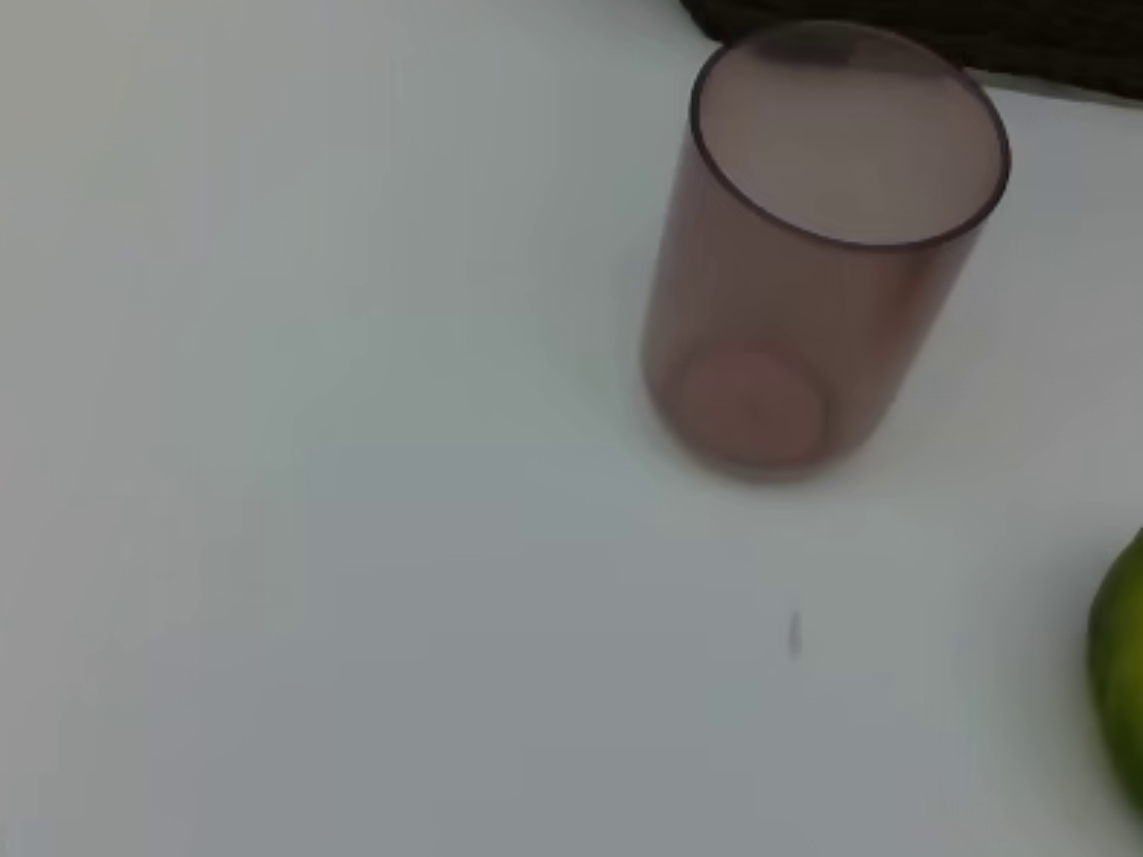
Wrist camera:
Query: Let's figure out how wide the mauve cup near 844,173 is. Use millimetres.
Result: 63 millimetres.
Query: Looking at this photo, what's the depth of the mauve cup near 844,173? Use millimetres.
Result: 405 millimetres.
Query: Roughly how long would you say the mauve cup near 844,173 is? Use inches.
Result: 4.2 inches.
